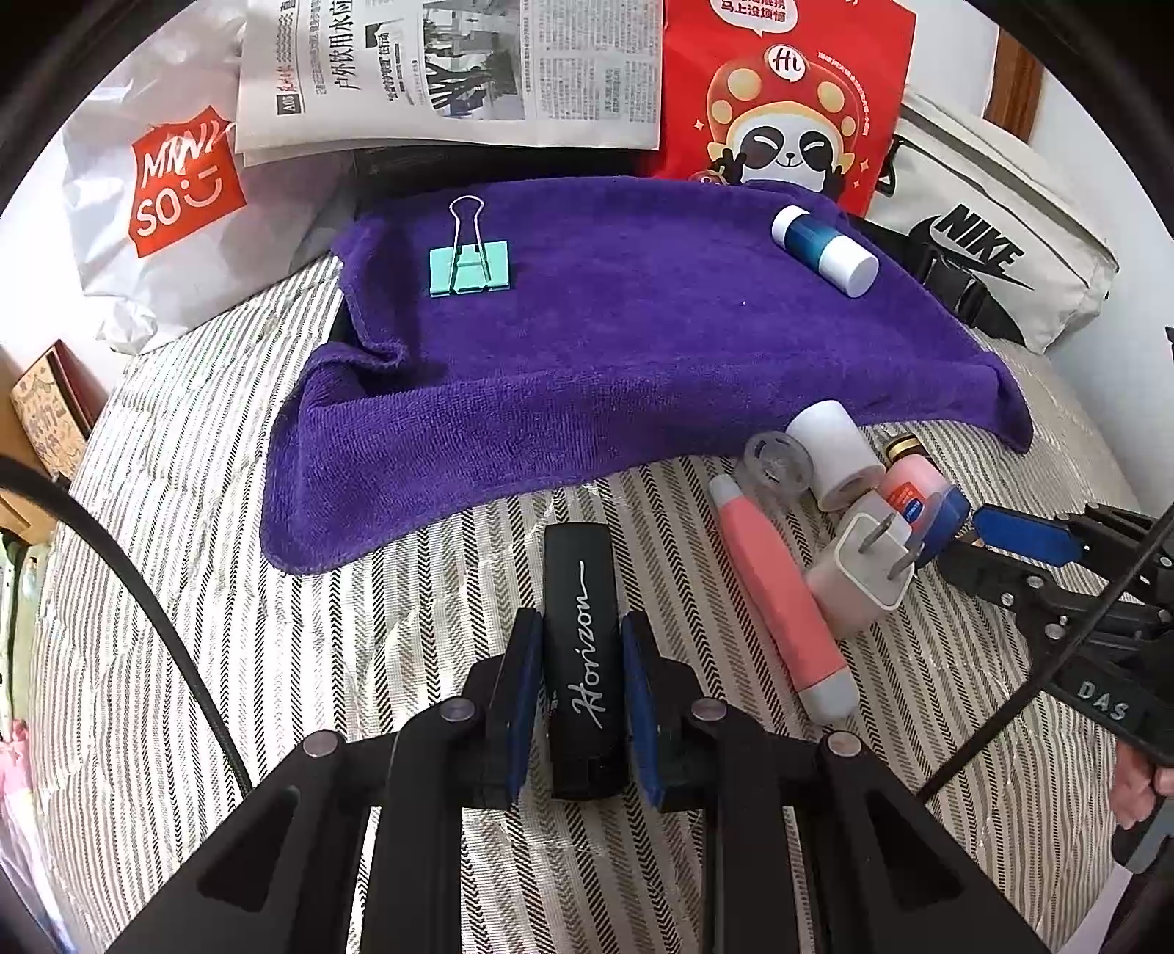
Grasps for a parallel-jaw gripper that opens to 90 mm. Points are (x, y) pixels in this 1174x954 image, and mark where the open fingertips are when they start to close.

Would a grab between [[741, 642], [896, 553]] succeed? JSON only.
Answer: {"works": true}

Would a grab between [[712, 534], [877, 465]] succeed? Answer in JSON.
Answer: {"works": false, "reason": "slips"}

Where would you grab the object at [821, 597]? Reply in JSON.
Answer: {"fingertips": [[711, 649], [921, 569]]}

